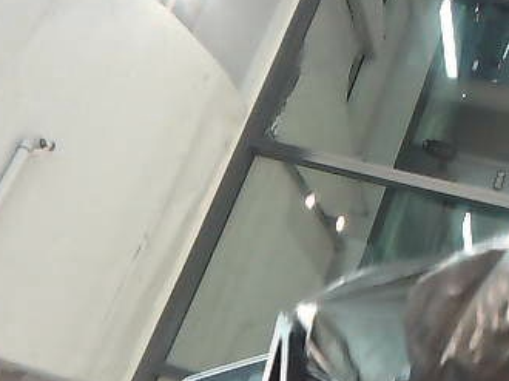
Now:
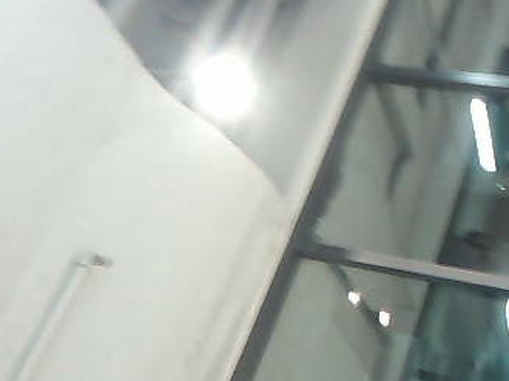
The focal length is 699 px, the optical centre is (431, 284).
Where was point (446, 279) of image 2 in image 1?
[404, 185]
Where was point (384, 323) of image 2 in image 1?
[339, 228]
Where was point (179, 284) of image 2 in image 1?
[128, 174]
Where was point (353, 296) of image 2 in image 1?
[308, 199]
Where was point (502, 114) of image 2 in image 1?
[467, 18]
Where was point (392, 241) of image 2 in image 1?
[350, 144]
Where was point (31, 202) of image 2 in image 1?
out of view
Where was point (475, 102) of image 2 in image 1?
[441, 2]
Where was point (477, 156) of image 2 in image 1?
[441, 60]
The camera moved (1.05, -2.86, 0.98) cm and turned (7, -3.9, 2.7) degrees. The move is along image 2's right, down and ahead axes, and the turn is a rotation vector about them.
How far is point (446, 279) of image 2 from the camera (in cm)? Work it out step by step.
Match in image 1: (404, 185)
Lens distortion: small
Corrected for the turn = (404, 185) rotated by (-7, 3.9, -2.7) degrees = (449, 271)
Disparity in y = 271 - 279 = -8 px, too small to triangulate
Depth ~ 312.5 cm
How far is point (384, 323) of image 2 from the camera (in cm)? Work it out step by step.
Match in image 1: (339, 228)
Lens distortion: small
Corrected for the turn = (339, 228) rotated by (-7, 3.9, -2.7) degrees = (387, 317)
Disparity in y = 317 - 323 = -6 px, too small to triangulate
Depth ~ 365.2 cm
